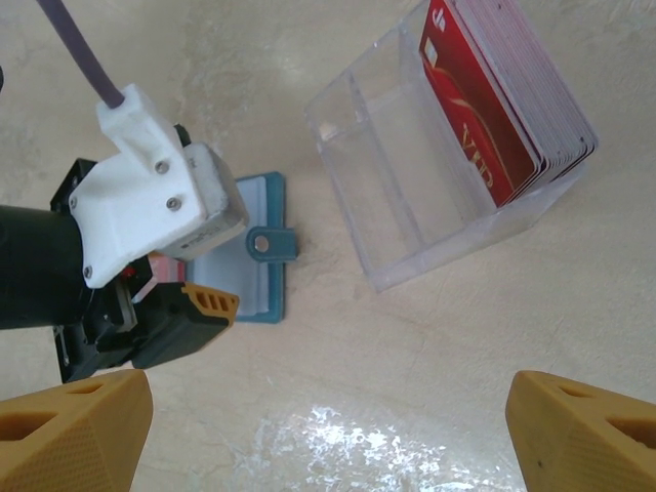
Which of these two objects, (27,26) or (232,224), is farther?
(27,26)

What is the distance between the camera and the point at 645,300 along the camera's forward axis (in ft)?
0.590

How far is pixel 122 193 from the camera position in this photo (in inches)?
6.88

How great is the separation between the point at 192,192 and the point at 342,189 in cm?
11.9

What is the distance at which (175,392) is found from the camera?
0.316m

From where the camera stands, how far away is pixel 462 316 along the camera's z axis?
0.713 ft

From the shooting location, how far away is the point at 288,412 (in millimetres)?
265

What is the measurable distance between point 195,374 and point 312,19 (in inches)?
10.83

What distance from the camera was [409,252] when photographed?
0.235 metres

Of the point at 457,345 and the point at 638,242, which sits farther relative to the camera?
the point at 457,345

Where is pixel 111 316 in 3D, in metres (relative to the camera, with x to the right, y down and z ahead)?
(-0.096, 0.032, 0.179)

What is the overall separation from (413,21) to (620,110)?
107 millimetres

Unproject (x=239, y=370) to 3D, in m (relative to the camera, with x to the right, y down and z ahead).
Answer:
(-0.062, 0.091, 0.288)

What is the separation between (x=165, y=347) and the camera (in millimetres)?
215

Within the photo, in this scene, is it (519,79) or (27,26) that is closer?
(519,79)

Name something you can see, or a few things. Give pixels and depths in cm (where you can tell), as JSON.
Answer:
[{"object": "clear plastic case", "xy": [410, 206]}, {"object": "holder", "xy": [256, 277], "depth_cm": 27.9}, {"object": "credit cards", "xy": [492, 103], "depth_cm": 14.6}]

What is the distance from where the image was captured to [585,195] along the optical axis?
19.4cm

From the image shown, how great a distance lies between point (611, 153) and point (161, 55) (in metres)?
0.357
